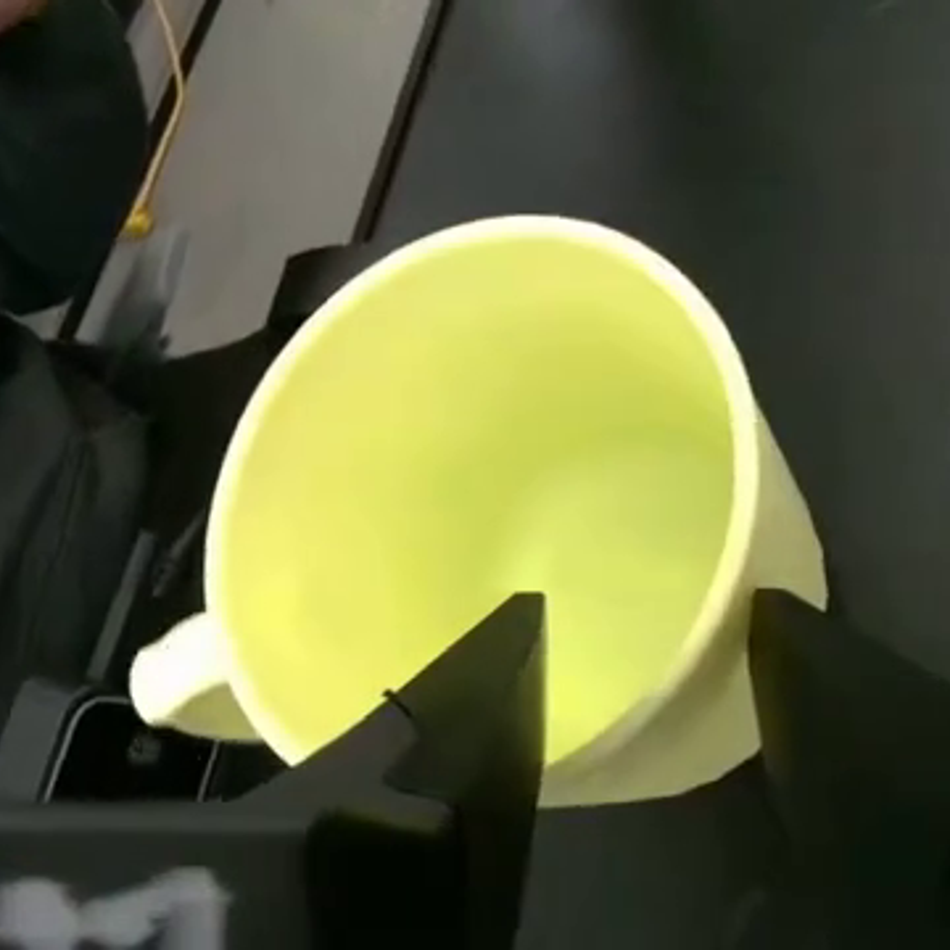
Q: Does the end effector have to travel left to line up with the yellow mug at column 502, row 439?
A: yes
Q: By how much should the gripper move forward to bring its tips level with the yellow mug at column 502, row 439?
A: 0.049 meters in the pointing direction.
